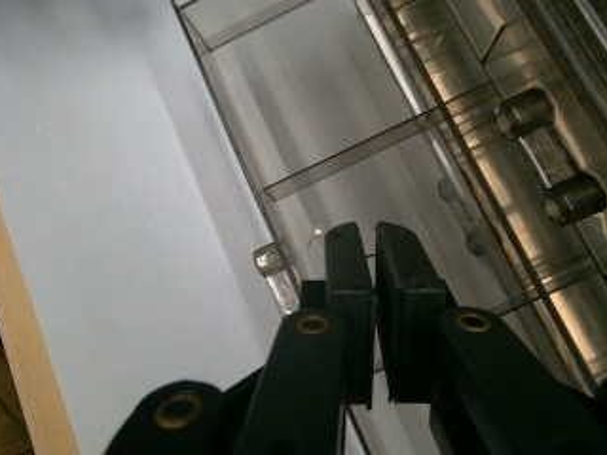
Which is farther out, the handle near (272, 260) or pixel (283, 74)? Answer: pixel (283, 74)
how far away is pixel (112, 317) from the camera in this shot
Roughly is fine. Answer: 19 cm
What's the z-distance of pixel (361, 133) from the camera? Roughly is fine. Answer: 20 cm
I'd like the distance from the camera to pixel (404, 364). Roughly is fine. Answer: 8 cm
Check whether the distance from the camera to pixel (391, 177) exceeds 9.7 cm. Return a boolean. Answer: true
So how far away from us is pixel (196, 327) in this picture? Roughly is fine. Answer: 19 cm
